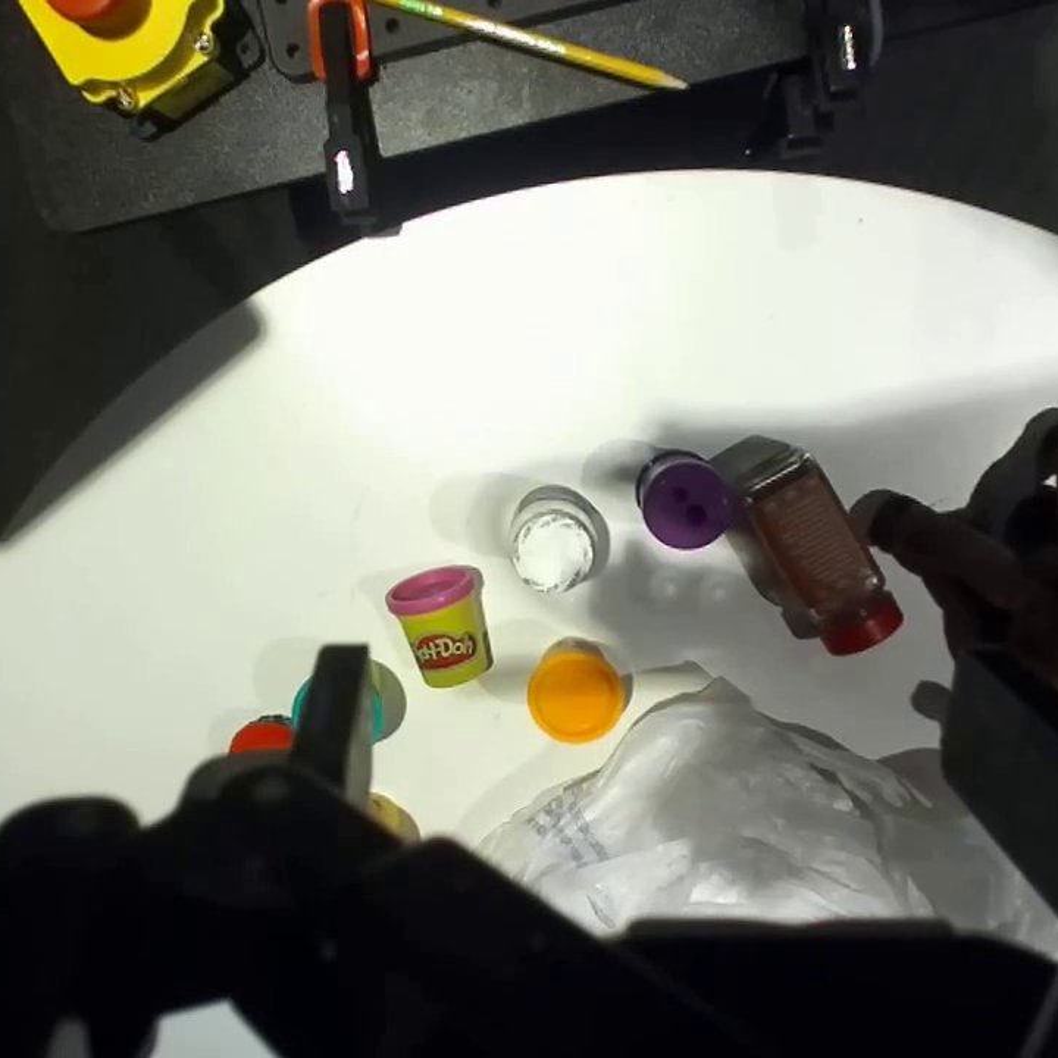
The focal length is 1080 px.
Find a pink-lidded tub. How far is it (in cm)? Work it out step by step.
Pixel: (448, 631)
Edges: (431, 569), (445, 686)
Apparent span = sqrt((445 - 431)^2 + (686 - 569)^2) = 118 px
Physical span ≈ 6.7 cm
Distance from the camera = focal length * physical span / apparent span = 1080 * 6.7 / 118 = 61.3 cm
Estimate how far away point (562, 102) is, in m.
0.600
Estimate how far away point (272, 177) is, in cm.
63.7
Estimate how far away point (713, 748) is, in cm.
59.2
